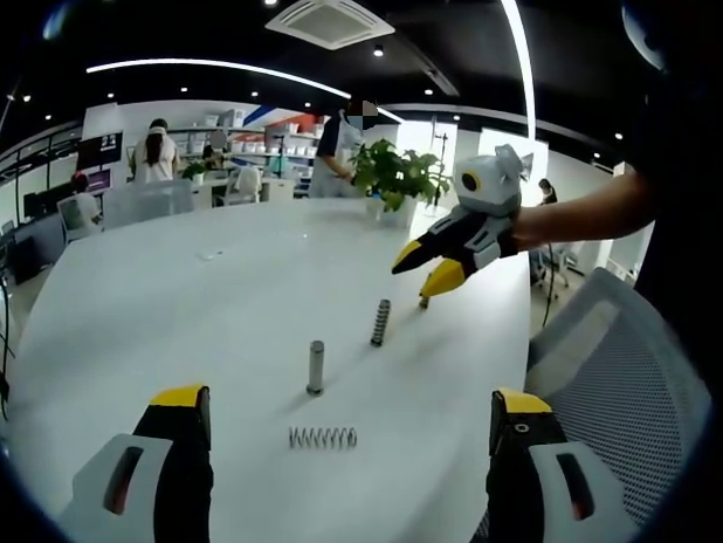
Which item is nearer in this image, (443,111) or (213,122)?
(213,122)

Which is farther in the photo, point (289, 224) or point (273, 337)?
point (289, 224)

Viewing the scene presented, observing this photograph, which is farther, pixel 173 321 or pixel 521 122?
pixel 521 122

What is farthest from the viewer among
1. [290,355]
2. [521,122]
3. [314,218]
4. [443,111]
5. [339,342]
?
[443,111]

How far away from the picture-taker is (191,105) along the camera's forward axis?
309.7cm

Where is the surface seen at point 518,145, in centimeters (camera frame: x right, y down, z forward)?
(320.4, -258.0, 381.9)

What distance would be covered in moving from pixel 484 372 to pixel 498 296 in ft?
0.858

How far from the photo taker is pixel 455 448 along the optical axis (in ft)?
0.526

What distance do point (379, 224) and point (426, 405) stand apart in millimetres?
803

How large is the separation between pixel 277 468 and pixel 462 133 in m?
5.865

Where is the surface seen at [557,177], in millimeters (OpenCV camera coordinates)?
(3863, -1885, 3483)

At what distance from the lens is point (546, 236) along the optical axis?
251 mm

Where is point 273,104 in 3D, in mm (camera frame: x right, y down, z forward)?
(-1877, -3608, 4210)

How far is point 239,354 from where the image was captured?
23.5 centimetres

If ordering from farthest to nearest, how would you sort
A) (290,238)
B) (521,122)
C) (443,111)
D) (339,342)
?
(443,111), (521,122), (290,238), (339,342)

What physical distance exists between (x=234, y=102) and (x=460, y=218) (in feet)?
17.999

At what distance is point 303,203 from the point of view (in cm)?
125.5

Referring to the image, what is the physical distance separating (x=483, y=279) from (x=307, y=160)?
4.889 m

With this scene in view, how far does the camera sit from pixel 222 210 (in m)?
0.949

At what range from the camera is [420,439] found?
171mm

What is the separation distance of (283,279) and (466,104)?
218.22 inches

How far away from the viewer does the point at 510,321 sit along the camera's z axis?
0.373 meters

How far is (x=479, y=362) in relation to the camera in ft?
0.886
